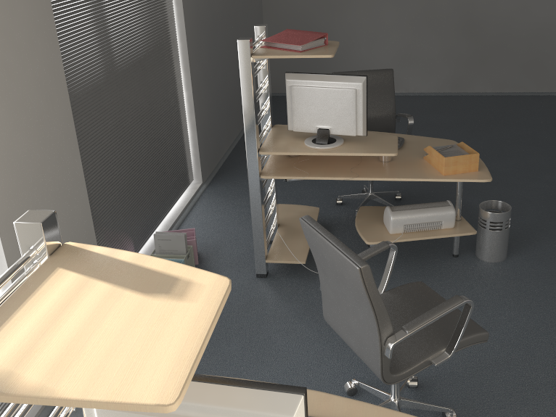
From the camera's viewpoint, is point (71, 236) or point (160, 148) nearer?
point (71, 236)

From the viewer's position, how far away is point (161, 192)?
16.2 feet

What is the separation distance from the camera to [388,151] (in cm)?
380

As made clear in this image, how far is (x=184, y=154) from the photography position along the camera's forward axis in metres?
5.44

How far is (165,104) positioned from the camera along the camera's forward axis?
16.3 ft

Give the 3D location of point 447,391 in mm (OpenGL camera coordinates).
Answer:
(842, -912, -3191)

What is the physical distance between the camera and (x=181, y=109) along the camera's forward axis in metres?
5.34

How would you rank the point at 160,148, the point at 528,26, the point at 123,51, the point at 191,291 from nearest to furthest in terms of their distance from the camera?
the point at 191,291
the point at 123,51
the point at 160,148
the point at 528,26

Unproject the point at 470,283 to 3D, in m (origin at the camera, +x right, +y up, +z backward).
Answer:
(1.23, -0.48, -4.07)

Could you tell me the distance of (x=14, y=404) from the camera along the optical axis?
5.02 feet

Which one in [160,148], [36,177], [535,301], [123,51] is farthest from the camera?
[160,148]

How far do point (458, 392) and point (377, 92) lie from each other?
2606 mm

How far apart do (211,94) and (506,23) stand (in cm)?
393

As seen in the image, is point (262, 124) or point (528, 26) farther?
point (528, 26)

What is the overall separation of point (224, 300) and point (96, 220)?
269 centimetres

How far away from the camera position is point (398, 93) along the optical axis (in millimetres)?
8168

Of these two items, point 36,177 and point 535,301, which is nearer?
point 36,177

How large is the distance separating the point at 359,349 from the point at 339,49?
602 cm

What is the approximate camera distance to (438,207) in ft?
13.5

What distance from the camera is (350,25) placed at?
26.0ft

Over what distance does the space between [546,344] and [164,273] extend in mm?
2701

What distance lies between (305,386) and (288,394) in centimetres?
203

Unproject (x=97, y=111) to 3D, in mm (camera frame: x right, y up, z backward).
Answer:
(-1068, 578, -3852)
